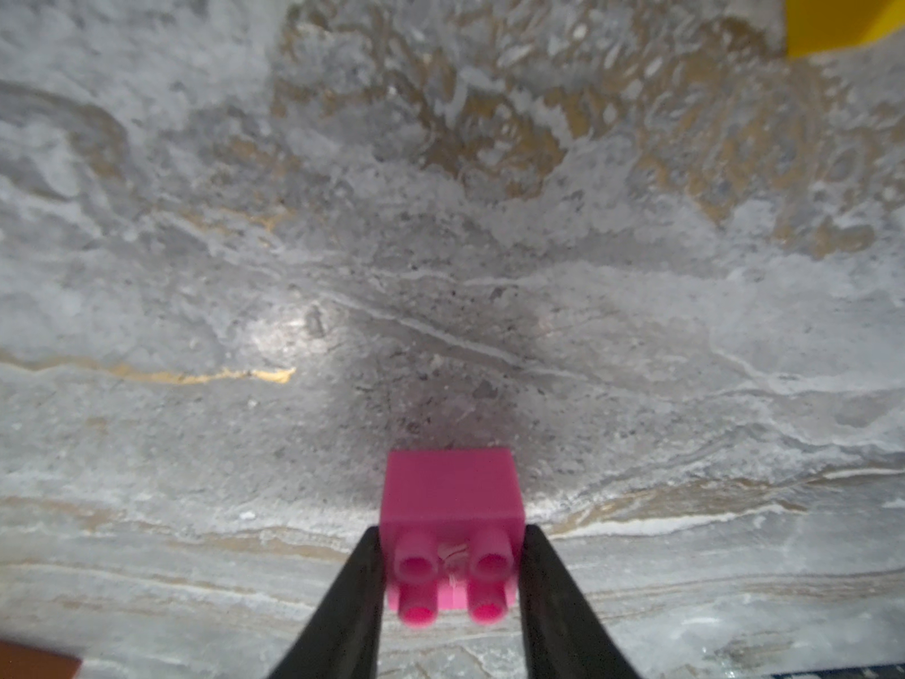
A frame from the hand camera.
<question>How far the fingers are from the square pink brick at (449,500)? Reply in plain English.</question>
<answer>Straight-line range from the fingertips to the square pink brick at (449,500): 1.7 centimeters.</answer>
